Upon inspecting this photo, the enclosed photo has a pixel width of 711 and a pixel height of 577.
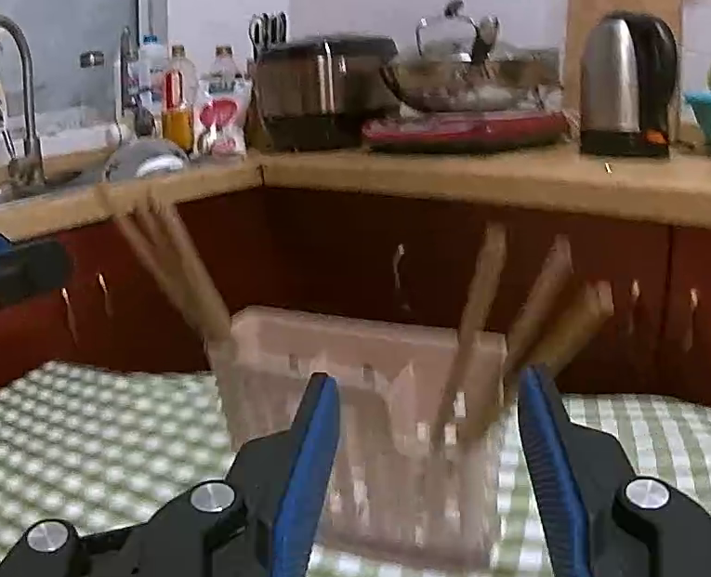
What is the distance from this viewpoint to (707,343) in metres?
0.57

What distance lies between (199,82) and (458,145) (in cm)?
73.7

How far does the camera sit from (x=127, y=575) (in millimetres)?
72

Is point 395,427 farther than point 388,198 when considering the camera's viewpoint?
No

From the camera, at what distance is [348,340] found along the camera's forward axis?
376 mm

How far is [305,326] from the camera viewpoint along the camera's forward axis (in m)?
0.39

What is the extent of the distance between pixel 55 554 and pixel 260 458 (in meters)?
0.04

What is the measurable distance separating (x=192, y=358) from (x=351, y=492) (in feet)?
2.32

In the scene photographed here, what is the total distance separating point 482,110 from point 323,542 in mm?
781

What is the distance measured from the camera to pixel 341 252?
94.8cm

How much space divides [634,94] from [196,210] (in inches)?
28.74

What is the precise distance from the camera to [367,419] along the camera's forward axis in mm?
310

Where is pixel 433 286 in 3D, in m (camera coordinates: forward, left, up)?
(0.832, -0.114, 0.002)

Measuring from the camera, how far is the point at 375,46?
1.12 m

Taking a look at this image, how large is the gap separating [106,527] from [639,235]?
0.61 metres

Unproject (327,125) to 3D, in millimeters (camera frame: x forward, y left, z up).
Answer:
(1090, 58, 317)

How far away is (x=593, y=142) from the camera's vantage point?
2.625 ft

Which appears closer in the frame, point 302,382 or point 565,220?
point 302,382

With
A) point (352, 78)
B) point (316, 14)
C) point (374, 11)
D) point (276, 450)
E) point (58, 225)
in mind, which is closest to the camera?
point (276, 450)

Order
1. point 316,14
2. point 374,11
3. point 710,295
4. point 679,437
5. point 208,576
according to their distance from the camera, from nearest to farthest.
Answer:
point 208,576 → point 679,437 → point 710,295 → point 374,11 → point 316,14

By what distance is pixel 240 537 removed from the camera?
0.08m

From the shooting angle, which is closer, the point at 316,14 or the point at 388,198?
the point at 388,198

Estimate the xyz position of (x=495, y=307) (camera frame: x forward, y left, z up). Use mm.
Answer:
(766, -191, -27)
